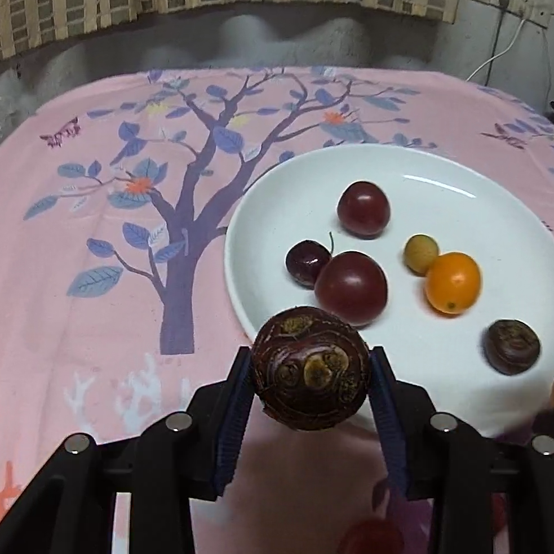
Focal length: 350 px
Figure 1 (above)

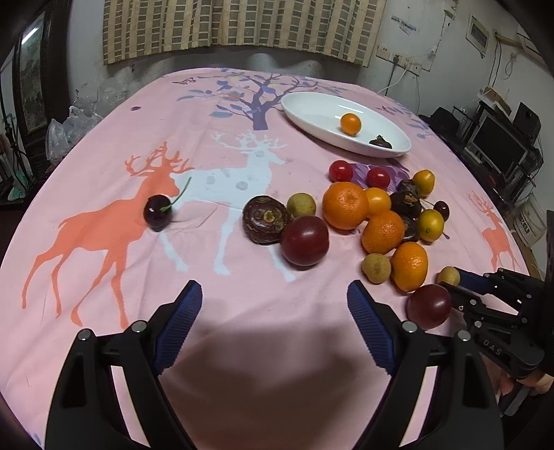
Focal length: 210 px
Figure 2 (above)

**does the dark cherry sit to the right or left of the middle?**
Left

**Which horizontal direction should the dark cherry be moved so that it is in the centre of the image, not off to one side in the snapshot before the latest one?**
Left

